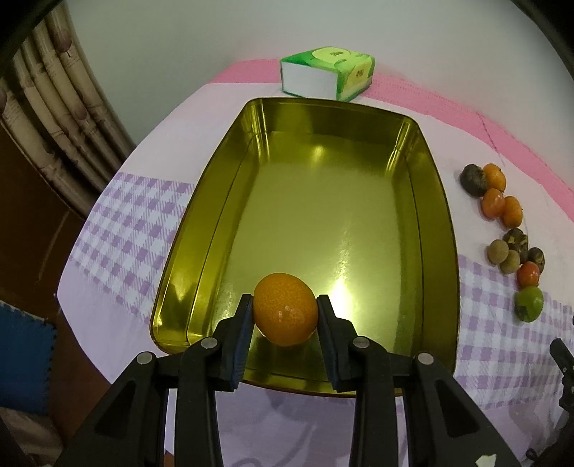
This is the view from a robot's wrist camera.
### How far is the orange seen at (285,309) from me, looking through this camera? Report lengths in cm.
The camera is 10.3 centimetres from the orange seen at (285,309).

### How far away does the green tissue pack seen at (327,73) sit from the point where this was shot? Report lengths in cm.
Its depth is about 21.4 centimetres.

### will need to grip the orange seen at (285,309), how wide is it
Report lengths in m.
Somewhere near 0.033 metres.

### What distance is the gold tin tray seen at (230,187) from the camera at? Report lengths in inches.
Approximately 7.5 inches.

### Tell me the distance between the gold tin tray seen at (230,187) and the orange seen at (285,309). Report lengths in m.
That's roughly 0.132 metres.

